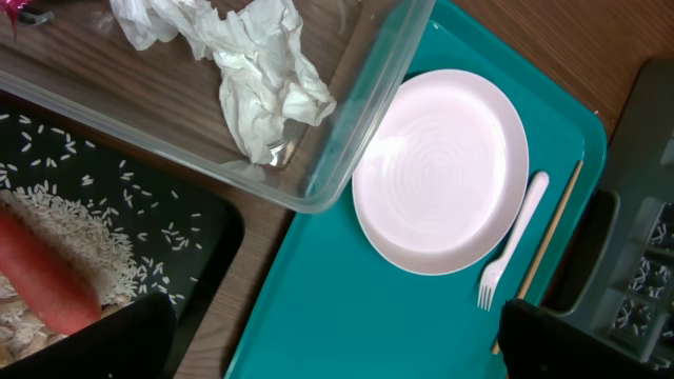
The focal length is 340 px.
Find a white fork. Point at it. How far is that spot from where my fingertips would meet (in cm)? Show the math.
Where the fingertips would meet: at (334, 311), depth: about 9.5 cm
White fork: at (495, 270), depth: about 36.3 cm
Ahead = object depth - fingertip depth = 36.3 - 9.5 = 26.8 cm
Right of the fingertips: about 16.8 cm
Down from the fingertips: about 5.1 cm
Distance = sqrt(ahead^2 + right^2 + down^2) = sqrt(26.8^2 + 16.8^2 + 5.1^2) = 32.0 cm
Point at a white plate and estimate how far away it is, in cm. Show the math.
Location: (440, 173)
Edges: (397, 264), (493, 84)
Apparent size = sqrt((493 - 397)^2 + (264 - 84)^2) = 204 px
True size: about 18.7 cm
Distance from the camera = focal length * true size / apparent size = 340 * 18.7 / 204 = 31.2 cm
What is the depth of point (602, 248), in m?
0.375
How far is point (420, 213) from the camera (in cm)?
32.8
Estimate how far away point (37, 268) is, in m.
0.219
